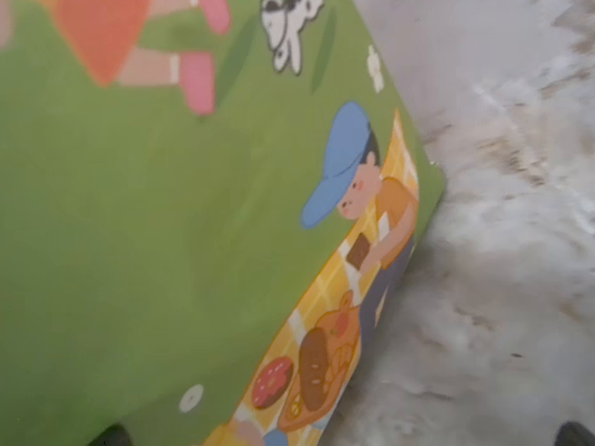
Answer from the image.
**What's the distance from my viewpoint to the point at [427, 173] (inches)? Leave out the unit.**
7

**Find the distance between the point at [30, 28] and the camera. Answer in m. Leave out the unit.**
0.07

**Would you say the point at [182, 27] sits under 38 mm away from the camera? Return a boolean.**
False

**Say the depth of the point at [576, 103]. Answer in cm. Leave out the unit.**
17

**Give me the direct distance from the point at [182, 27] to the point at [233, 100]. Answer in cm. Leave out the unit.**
2

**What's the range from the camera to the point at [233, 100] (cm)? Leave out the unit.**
10

